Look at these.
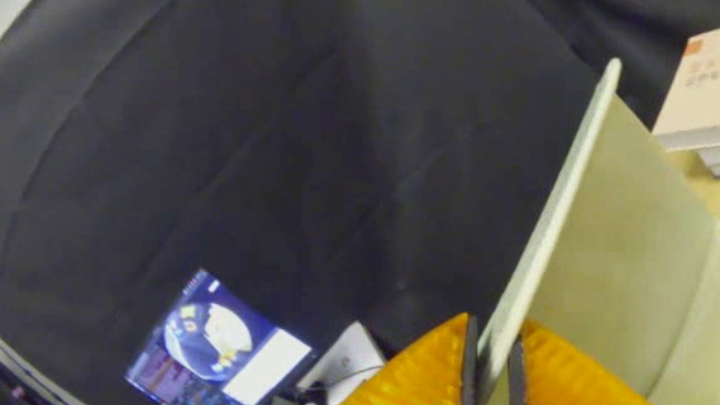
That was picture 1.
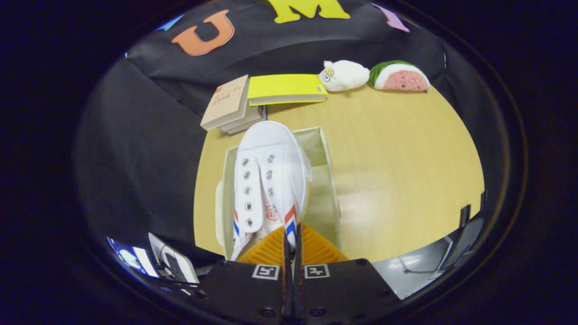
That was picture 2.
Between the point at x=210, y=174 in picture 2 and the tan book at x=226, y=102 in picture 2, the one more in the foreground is the tan book at x=226, y=102 in picture 2.
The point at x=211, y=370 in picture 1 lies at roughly 0.718 m from the camera.
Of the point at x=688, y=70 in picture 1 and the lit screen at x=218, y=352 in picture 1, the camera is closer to the point at x=688, y=70 in picture 1.
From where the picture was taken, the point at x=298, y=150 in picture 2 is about 0.145 m away.
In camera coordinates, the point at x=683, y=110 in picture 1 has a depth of 0.408 m.
